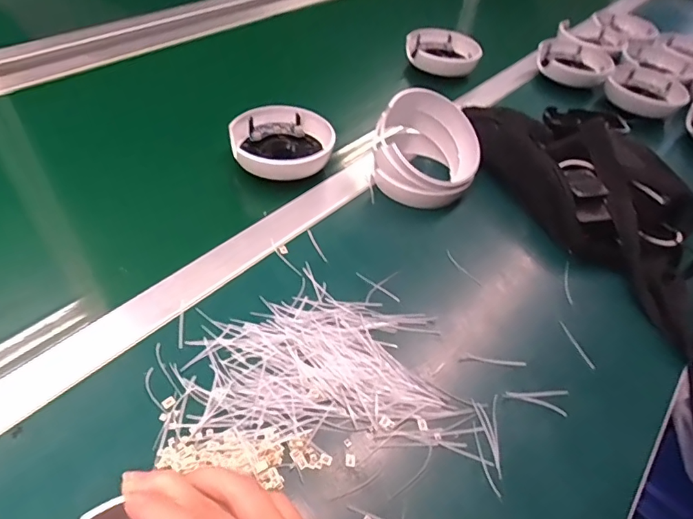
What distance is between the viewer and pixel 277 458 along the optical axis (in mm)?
319

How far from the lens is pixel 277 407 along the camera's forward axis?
342 mm

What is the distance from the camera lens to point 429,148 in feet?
1.898

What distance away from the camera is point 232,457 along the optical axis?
0.315 m

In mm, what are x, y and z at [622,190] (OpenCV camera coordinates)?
(299, -75, 509)

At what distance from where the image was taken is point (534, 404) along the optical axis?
1.207 feet

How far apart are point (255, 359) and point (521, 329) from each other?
0.234 metres

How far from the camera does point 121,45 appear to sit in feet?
2.403

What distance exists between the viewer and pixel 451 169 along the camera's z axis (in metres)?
0.556

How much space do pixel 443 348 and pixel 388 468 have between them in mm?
114

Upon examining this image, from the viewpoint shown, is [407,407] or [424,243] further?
[424,243]

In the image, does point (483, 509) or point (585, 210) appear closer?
point (483, 509)

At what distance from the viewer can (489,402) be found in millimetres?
363

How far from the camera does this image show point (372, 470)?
32.2 centimetres

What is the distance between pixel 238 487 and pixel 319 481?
4.06 inches

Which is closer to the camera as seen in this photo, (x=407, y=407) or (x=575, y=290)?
(x=407, y=407)

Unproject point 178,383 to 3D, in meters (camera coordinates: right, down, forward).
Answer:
(-0.125, 0.092, 0.350)

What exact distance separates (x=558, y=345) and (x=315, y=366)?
0.214 meters

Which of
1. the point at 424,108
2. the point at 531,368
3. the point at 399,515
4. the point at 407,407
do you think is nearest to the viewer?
the point at 399,515

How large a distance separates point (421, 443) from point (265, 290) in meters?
0.183

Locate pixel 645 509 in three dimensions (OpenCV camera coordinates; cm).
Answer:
(31.0, 26.0, 48.7)

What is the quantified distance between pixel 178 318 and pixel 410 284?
20.8 centimetres

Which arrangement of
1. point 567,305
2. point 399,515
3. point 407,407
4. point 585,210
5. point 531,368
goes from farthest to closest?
point 585,210, point 567,305, point 531,368, point 407,407, point 399,515
